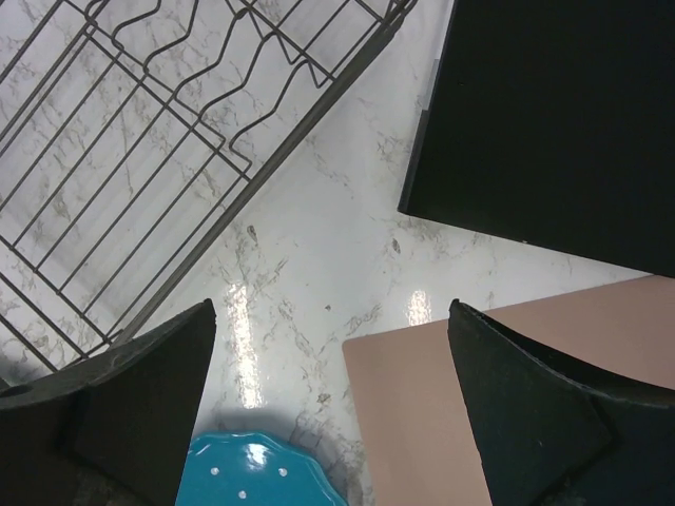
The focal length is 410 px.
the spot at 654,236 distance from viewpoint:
0.33 metres
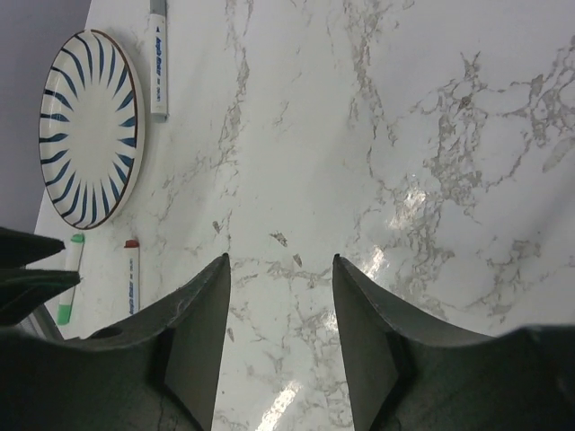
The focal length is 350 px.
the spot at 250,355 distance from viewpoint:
0.27 metres
